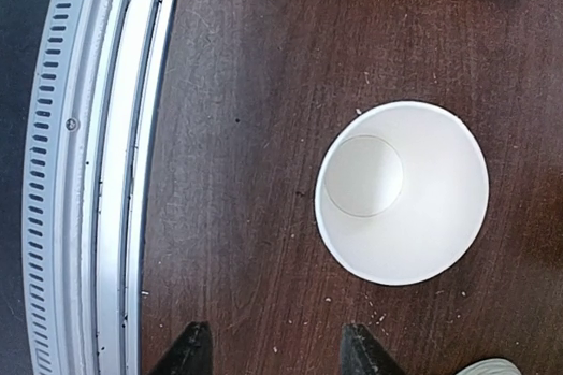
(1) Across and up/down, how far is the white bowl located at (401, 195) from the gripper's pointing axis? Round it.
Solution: Right 4 inches, down 2 inches.
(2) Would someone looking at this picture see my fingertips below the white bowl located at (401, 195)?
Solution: Yes.
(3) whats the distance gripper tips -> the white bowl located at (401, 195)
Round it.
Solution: 8 inches.
